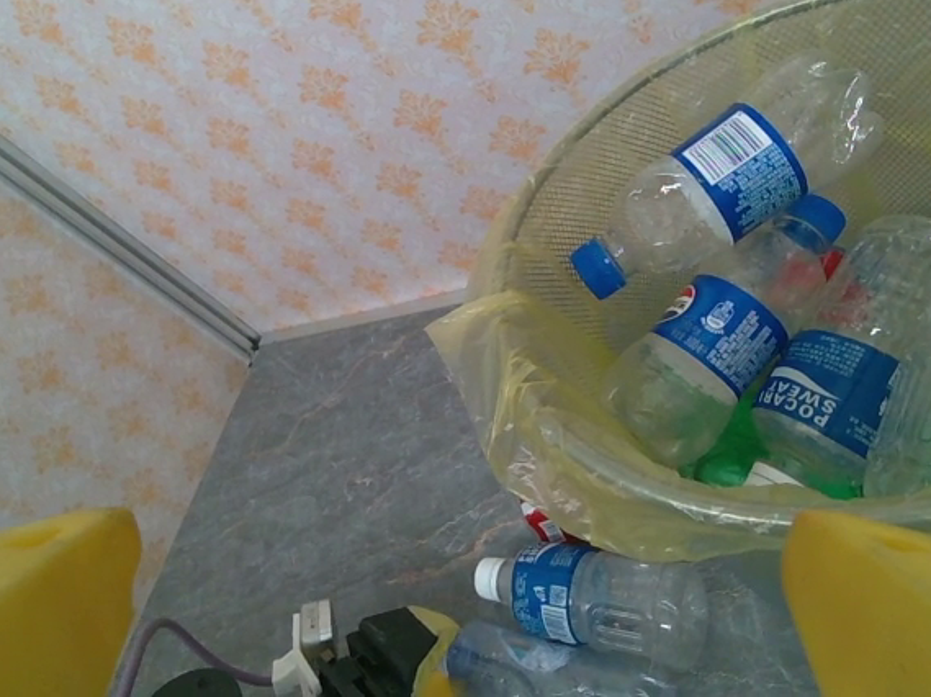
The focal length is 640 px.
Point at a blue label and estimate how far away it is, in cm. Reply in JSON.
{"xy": [746, 169], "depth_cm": 29.6}
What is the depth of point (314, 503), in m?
0.691
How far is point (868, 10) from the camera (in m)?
0.292
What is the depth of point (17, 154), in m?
0.765
